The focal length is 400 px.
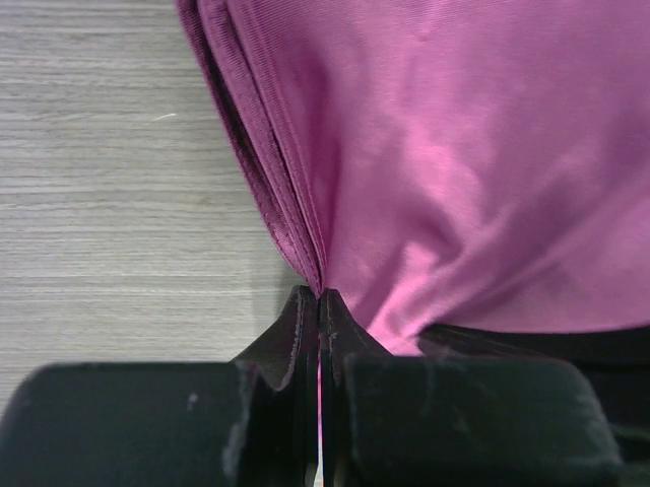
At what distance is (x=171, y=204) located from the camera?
0.558 feet

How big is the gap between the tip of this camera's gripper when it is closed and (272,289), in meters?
0.054

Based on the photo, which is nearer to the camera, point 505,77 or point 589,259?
point 505,77

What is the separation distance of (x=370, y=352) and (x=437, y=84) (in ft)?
0.350

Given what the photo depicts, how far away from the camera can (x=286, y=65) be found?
0.141m

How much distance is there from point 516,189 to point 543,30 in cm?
5.9

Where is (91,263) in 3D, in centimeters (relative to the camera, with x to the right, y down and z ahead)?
(-11.0, 0.8, 18.7)

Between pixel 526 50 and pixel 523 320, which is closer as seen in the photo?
pixel 526 50

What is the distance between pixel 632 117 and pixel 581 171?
25 mm

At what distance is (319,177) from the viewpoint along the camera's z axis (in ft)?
0.534

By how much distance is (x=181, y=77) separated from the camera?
0.142 metres

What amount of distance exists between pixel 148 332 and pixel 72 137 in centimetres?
10.7

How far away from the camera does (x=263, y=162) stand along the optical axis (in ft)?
0.493

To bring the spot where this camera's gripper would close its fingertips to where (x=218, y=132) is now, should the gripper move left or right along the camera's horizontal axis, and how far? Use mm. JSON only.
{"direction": "left", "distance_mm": 38}

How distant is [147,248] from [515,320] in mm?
185

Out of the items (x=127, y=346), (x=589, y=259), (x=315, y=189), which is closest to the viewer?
(x=315, y=189)

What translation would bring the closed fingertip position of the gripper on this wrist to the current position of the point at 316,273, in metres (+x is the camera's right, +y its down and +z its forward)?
(0.000, -0.008, 0.002)

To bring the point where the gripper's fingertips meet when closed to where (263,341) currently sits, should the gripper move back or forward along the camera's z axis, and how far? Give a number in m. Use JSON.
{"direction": "back", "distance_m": 0.057}

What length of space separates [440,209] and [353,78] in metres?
0.066

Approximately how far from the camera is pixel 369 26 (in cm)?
13.3

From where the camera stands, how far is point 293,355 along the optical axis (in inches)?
3.28

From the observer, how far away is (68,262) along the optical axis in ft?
0.610

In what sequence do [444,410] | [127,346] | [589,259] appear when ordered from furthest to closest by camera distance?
[127,346] > [589,259] > [444,410]

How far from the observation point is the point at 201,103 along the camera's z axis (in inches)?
5.79

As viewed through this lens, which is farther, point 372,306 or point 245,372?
point 372,306

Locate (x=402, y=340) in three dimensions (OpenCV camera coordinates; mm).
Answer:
(40, 49, 207)

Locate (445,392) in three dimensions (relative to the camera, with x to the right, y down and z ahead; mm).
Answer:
(10, 12, 33)
